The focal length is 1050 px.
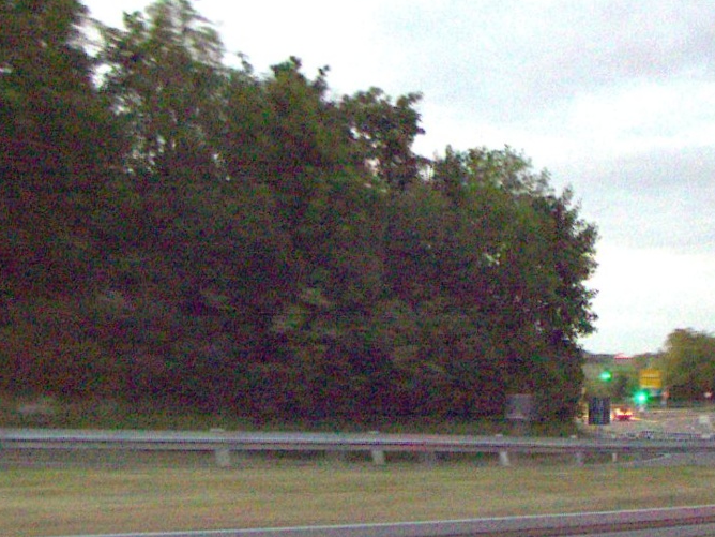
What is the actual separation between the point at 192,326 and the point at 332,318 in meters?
4.71

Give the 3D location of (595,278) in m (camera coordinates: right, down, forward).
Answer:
(11.39, 0.48, 50.90)

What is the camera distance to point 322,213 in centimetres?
3520

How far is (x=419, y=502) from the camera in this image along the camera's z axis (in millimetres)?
13597

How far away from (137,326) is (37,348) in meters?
3.15

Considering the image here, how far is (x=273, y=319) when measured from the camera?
32920mm

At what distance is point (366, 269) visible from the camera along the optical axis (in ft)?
114

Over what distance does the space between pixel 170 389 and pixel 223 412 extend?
166 cm

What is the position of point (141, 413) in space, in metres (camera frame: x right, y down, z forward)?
(-6.15, 3.94, 29.79)

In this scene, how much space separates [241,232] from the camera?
3218cm

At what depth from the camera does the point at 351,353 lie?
110 ft

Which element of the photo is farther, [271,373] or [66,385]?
[271,373]

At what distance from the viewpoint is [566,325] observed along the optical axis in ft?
159

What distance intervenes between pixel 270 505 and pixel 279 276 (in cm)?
2101

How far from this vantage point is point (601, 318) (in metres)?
51.1

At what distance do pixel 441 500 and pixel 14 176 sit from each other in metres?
20.2

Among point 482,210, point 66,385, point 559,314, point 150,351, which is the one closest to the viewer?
point 66,385

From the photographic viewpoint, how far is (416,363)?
123 feet

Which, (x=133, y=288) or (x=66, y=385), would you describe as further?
(x=133, y=288)

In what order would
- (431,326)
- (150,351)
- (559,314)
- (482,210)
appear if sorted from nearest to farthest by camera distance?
(150,351) → (431,326) → (482,210) → (559,314)

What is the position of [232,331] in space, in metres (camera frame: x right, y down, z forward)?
(-3.88, 1.89, 32.73)

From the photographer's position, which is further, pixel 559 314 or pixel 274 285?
pixel 559 314

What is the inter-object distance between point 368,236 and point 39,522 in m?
25.8
